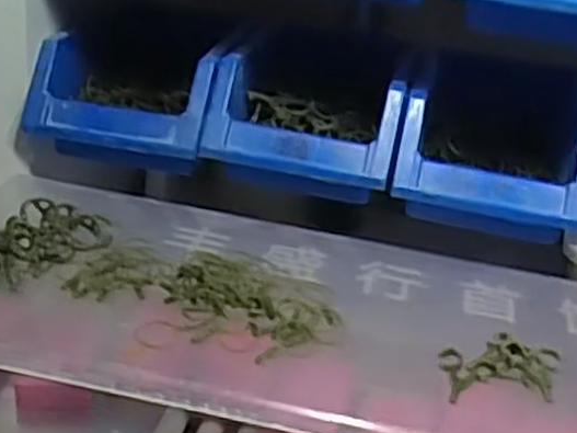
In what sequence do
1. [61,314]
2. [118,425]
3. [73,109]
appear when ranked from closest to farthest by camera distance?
[61,314] < [118,425] < [73,109]

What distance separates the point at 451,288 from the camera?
48.8 cm

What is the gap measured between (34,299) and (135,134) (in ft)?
0.53

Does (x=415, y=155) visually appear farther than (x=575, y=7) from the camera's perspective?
Yes

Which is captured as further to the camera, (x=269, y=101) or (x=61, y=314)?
(x=269, y=101)

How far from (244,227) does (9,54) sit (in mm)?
197

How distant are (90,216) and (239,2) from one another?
0.25 meters

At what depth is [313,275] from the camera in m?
0.49

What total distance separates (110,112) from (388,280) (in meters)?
0.22

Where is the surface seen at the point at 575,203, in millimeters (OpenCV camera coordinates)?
(177, -8, 514)

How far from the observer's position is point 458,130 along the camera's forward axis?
24.50 inches

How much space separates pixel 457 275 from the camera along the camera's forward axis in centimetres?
50.3

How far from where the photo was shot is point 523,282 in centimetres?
50.2

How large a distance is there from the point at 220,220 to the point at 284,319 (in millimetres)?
118

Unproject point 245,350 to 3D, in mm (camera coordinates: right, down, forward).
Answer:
(-21, 66, 417)

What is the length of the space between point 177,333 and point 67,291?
6.9 centimetres

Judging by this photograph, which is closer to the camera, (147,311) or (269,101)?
(147,311)

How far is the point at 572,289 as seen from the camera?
1.641 feet

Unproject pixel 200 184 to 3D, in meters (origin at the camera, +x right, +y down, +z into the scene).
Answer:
(-0.081, -0.029, 0.783)

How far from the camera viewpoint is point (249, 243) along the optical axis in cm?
51.3

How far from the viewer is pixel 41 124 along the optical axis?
57.6cm

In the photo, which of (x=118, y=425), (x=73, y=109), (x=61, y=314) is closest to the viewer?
(x=61, y=314)

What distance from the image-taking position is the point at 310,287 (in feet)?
1.53
